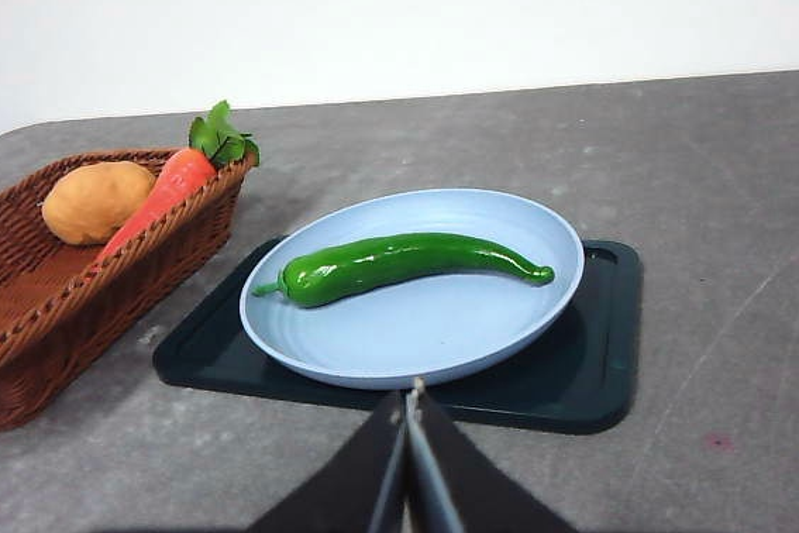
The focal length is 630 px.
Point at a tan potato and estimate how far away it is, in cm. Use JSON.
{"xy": [93, 199], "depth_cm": 46.9}
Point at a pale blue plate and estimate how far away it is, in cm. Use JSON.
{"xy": [438, 329], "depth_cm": 35.1}
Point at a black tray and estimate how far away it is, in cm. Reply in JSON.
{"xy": [570, 382], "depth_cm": 30.1}
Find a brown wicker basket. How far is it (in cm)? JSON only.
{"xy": [34, 309], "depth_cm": 31.9}
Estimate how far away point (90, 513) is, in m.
0.28
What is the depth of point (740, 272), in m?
0.36
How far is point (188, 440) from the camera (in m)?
0.31
